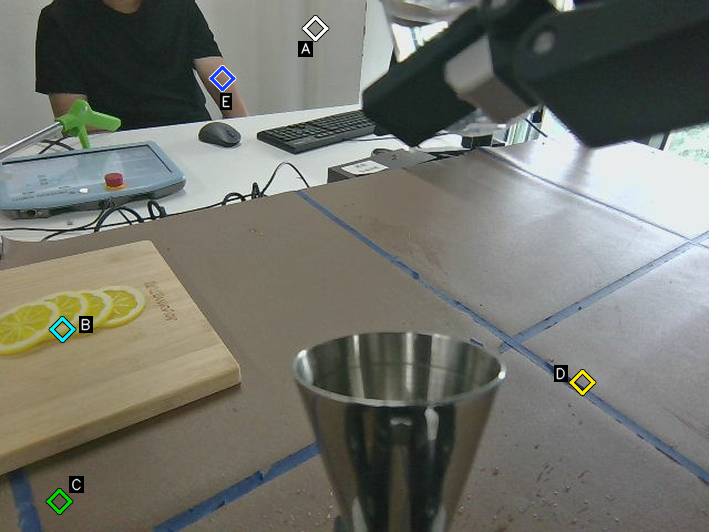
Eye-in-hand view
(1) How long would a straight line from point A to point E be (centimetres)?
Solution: My estimate is 97.8 cm.
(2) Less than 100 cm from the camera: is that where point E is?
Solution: No.
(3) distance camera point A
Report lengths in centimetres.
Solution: About 235.6 cm from the camera.
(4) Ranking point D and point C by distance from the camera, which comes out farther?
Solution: Point D is the farther one.
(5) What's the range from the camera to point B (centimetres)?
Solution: That's 41.7 cm.
